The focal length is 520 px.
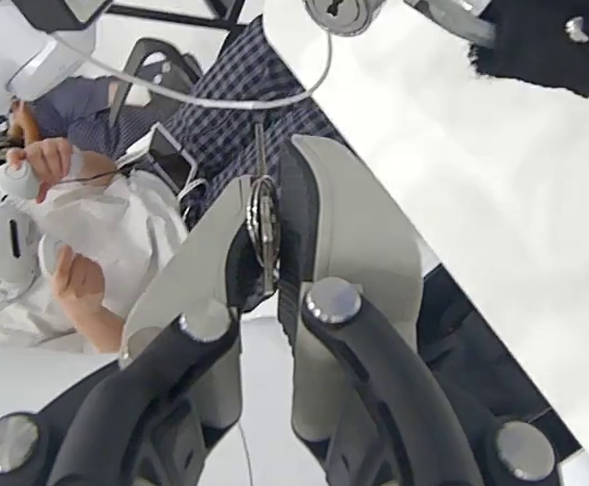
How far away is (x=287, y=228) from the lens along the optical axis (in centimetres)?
11.5

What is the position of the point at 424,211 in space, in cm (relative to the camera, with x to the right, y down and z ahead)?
(12.4, -3.0, 50.4)

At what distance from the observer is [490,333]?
0.83 metres

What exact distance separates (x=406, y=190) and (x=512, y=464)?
0.46 meters

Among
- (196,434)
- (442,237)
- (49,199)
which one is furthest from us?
(49,199)

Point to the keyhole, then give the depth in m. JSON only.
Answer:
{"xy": [336, 4], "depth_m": 0.119}

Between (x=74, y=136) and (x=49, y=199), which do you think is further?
(x=74, y=136)

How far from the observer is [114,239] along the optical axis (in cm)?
90.9

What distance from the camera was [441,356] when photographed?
884 millimetres

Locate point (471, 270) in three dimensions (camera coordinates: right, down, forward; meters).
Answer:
(0.157, 0.025, 0.472)

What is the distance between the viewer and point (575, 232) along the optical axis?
0.40 metres

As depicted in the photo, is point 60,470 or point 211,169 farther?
point 211,169

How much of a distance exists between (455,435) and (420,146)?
1.489 ft

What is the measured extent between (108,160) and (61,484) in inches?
39.54

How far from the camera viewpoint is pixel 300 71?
62.9cm

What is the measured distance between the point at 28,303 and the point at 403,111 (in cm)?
65.3

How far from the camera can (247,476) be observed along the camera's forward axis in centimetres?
40.8

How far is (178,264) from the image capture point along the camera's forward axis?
0.336ft

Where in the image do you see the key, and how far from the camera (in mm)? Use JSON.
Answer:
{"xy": [260, 232], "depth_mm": 114}
